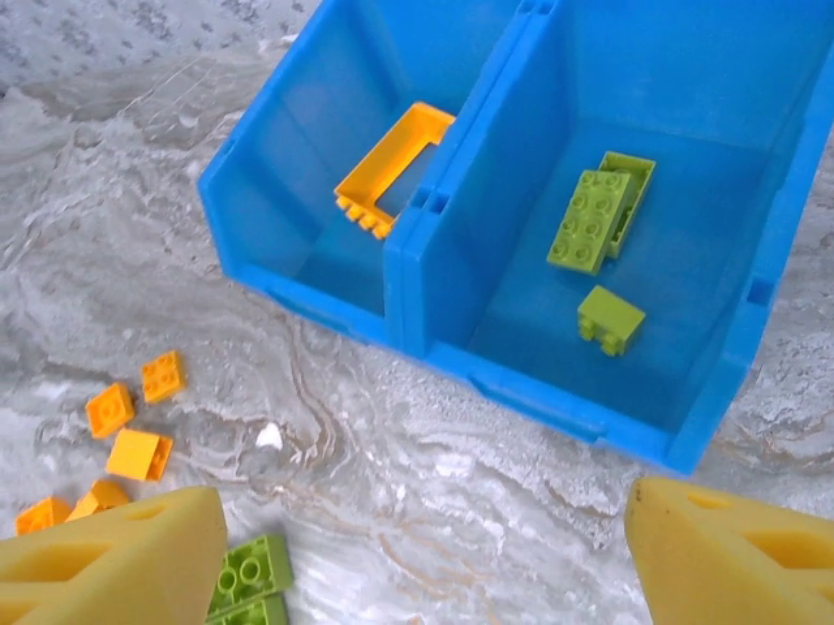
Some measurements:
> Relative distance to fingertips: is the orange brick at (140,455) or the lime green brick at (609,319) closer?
That would be the lime green brick.
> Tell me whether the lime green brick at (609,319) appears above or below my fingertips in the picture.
In the picture, the lime green brick at (609,319) is above the fingertips.
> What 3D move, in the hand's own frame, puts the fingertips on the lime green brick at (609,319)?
The gripper should go 4.1 in right, 2.0 in down and 7.2 in forward.
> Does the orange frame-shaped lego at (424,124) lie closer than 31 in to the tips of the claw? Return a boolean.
True
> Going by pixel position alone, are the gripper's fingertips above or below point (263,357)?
The gripper's fingertips appear below point (263,357) in the 2D image.
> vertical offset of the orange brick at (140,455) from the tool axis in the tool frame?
In gripper coordinates, the vertical correction needed to align with the orange brick at (140,455) is 6.9 in down.
